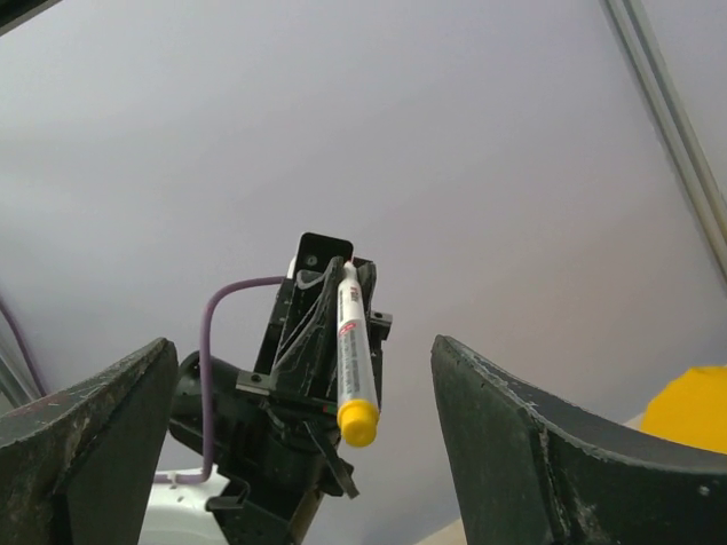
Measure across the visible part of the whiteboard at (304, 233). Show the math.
True size ≈ 96.7 cm
Opposite edges: (48, 380), (619, 53)
Size in the image = √((619 − 48)² + (380 − 53)²) = 658 px
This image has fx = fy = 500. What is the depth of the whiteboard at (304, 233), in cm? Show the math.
Distance from the camera = focal length × true size ÷ size in the image = 500 × 96.7 ÷ 658 = 73.5 cm
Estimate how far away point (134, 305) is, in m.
0.720
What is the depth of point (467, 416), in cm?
11.3
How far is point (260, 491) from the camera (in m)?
0.357
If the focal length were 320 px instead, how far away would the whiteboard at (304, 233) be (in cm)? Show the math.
Distance from the camera = focal length × true size ÷ size in the image = 320 × 96.7 ÷ 658 = 47.0 cm
